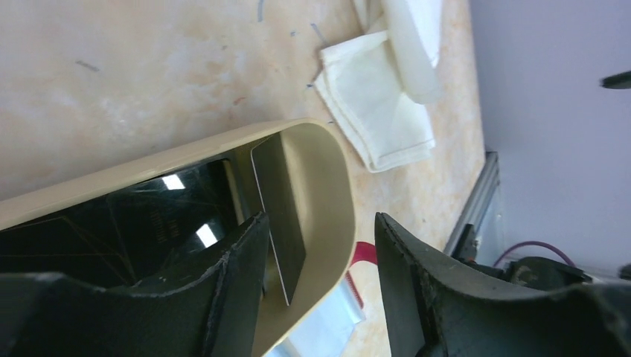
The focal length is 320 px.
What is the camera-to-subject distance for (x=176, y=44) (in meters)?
0.15

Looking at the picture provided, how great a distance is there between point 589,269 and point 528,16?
0.56 m

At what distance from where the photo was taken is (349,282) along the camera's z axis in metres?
0.26

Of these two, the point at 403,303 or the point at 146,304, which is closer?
the point at 146,304

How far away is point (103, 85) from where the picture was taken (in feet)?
0.43

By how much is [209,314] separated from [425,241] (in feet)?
1.24

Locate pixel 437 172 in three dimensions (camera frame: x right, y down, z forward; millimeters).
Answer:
(153, -7, 423)

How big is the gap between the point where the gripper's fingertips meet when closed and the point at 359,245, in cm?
13.1

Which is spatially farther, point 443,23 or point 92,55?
point 443,23

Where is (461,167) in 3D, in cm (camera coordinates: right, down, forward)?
(22.2, -1.7, 50.4)

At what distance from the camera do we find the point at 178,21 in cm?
15.2

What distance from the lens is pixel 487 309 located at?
4.7 cm

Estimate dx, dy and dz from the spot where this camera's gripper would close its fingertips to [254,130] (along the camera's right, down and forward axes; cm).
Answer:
(-3.2, -4.2, 0.5)

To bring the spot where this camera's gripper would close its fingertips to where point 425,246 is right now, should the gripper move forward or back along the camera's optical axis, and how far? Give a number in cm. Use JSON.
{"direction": "back", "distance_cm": 4.7}

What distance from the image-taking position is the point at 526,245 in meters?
0.74

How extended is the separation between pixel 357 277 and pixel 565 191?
22.64 inches

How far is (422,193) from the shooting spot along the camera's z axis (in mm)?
390

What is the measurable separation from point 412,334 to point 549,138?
66.2cm

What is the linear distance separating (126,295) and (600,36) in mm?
664

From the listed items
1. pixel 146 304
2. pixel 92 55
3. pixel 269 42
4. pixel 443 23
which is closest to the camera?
pixel 146 304

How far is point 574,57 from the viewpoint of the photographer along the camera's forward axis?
509 mm

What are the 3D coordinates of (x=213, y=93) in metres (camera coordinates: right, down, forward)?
(-0.057, -0.045, 0.169)

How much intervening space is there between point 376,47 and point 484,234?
0.50 m

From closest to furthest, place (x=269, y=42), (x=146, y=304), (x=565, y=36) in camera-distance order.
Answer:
(x=146, y=304)
(x=269, y=42)
(x=565, y=36)

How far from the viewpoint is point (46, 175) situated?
118 mm

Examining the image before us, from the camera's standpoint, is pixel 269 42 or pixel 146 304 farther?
pixel 269 42

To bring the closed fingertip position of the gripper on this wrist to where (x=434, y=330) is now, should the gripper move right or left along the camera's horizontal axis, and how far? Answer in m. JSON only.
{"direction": "right", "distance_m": 0.025}
